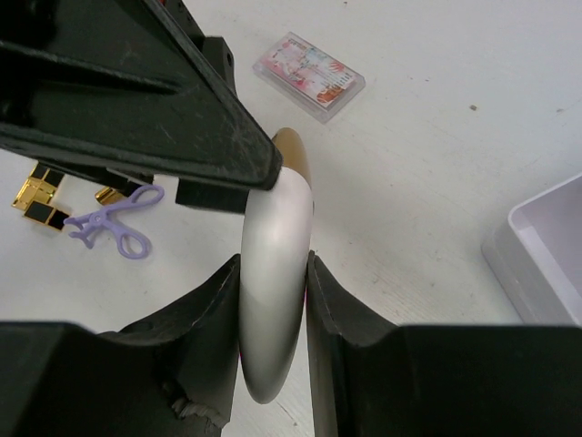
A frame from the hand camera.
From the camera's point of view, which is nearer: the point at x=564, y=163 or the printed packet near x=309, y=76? the point at x=564, y=163
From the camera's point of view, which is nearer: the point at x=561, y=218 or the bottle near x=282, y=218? the bottle near x=282, y=218
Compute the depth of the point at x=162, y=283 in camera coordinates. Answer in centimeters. 34.8 cm
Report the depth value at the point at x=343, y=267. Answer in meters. 0.317 m
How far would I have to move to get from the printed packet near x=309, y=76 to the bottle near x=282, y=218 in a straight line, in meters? 0.312 m
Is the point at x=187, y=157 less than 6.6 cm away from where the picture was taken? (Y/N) N
